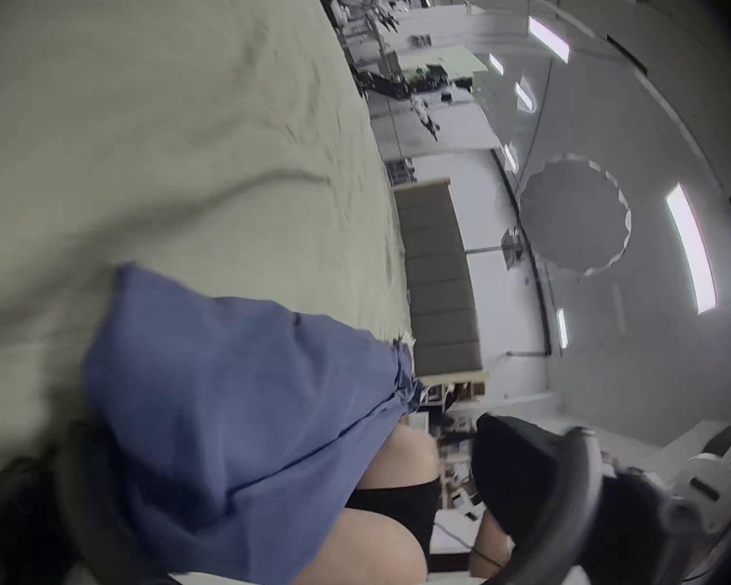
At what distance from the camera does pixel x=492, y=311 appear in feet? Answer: 22.1 feet.
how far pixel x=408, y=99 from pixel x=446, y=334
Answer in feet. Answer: 8.2 feet.
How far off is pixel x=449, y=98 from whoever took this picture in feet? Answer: 7.1 feet.
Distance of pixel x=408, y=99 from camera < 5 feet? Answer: No.
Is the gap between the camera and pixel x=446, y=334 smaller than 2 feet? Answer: No.
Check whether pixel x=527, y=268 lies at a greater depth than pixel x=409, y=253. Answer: Yes.
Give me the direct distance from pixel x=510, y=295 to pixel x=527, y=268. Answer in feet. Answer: 3.3 feet.
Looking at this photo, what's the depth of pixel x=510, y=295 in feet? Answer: 22.1 feet.
